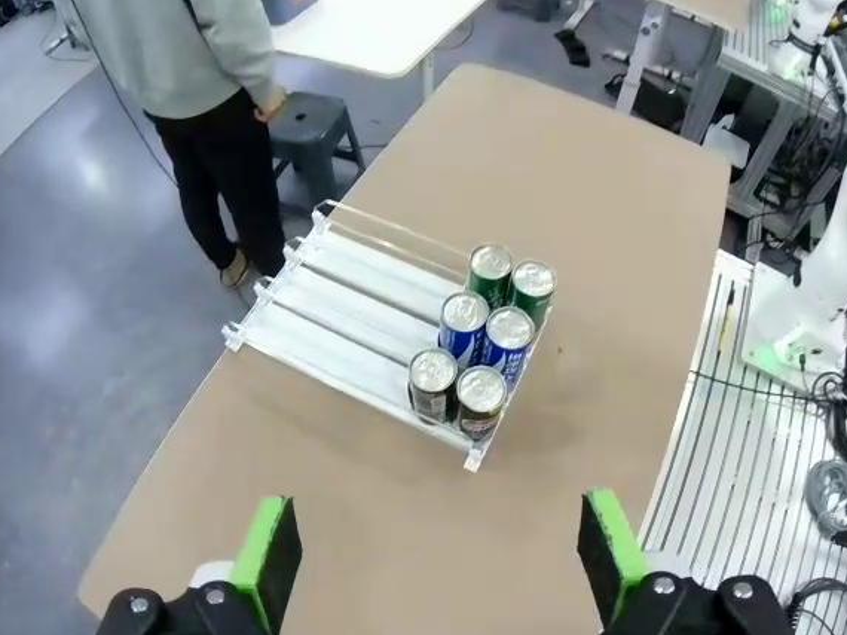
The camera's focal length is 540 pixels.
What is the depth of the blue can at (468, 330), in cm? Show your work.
Actual size ~ 4.8 cm
Edges: (440, 325), (484, 333)
Size in the image = sqrt((484 - 440)**2 + (333 - 325)**2) = 45 px
Distance = focal length * actual size / size in the image = 540 * 4.8 / 45 = 57.6 cm
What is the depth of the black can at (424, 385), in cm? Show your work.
Actual size ~ 4.7 cm
Edges: (409, 385), (453, 385)
Size in the image = 453 - 409 = 44 px
Distance = focal length * actual size / size in the image = 540 * 4.7 / 44 = 57.7 cm
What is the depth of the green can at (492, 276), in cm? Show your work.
Actual size ~ 4.8 cm
Edges: (468, 274), (509, 279)
Size in the image = sqrt((509 - 468)**2 + (279 - 274)**2) = 41 px
Distance = focal length * actual size / size in the image = 540 * 4.8 / 41 = 63.2 cm
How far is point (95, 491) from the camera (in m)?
1.438
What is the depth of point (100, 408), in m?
1.578
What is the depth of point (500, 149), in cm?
90.1
